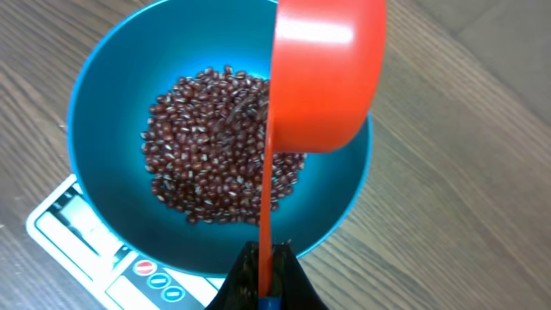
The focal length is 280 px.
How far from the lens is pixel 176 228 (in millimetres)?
180

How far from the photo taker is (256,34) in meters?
0.196

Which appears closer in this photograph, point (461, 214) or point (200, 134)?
point (200, 134)

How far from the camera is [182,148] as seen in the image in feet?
0.652

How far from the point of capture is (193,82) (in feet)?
0.702

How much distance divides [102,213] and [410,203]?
257 millimetres

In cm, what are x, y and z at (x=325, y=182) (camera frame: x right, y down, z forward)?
(3.6, 2.0, 19.3)

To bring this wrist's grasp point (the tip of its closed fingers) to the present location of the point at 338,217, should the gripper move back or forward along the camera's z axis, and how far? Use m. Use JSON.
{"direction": "forward", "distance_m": 0.058}

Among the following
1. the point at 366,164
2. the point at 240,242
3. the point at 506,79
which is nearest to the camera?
the point at 366,164

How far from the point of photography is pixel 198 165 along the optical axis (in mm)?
197

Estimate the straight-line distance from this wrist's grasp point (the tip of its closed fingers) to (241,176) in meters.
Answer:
0.110

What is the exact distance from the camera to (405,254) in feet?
0.854

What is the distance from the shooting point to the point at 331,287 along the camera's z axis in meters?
0.243

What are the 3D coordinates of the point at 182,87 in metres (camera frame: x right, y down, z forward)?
(-0.068, -0.051, 0.211)

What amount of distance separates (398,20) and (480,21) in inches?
4.22

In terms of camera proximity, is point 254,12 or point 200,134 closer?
point 254,12

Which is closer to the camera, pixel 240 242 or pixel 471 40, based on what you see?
pixel 240 242

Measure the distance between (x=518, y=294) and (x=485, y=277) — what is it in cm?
3.7

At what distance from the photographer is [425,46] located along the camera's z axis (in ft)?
1.038

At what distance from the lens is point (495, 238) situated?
27.9cm

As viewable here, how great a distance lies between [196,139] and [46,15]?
0.200 m

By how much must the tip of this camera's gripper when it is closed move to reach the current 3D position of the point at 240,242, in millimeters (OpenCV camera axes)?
(-21, 22, 86)

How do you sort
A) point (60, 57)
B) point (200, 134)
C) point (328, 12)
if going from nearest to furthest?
1. point (328, 12)
2. point (200, 134)
3. point (60, 57)

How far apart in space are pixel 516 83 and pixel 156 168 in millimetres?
401

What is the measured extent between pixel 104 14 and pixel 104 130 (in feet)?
0.540

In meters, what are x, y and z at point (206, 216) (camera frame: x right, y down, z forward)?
(-0.047, 0.044, 0.195)

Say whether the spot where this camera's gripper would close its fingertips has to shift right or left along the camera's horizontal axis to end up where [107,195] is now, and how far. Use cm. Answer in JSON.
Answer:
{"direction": "left", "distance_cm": 9.0}
